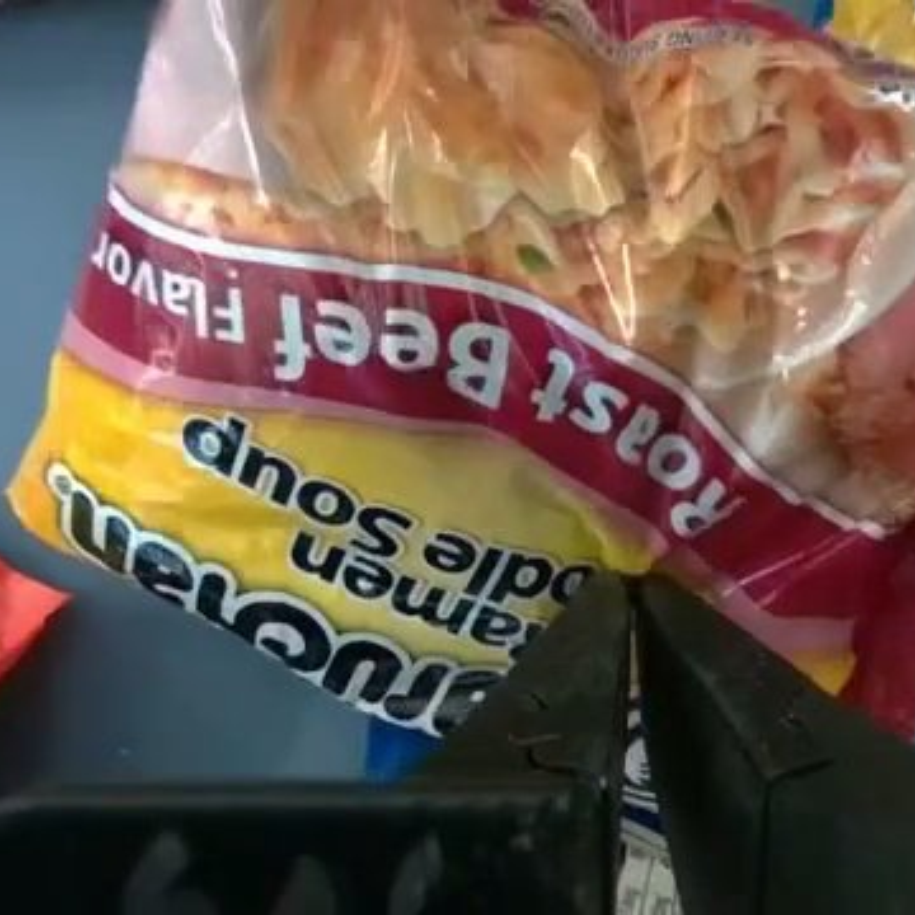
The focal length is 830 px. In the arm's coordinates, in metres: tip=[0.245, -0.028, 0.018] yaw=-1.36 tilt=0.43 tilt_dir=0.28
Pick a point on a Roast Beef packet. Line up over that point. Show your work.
Roast Beef packet: at (575, 382)
Going straight down, the gripper lands at: (623, 594)
Error right in the picture ≈ -0.008 m
Error up in the picture ≈ 0.026 m
Picture right, in the arm's axes = (cos(yaw), sin(yaw)) = (cos(-1.36), sin(-1.36)) = (0.209, -0.978)
Picture up, in the arm's axes = (-sin(yaw), cos(yaw)) = (0.978, 0.209)
Move = error right × picture right + error up × picture up = -0.008 × (0.209, -0.978) + 0.026 × (0.978, 0.209) = (0.024, 0.013) m
New position = tip + move = (0.245, -0.028) + (0.024, 0.013) = (0.269, -0.015) m
Distance to move = √(0.024² + 0.013²) = 0.027 m
Lined up already (within 0.02 m)? 0.027 ≥ 0.02, so no
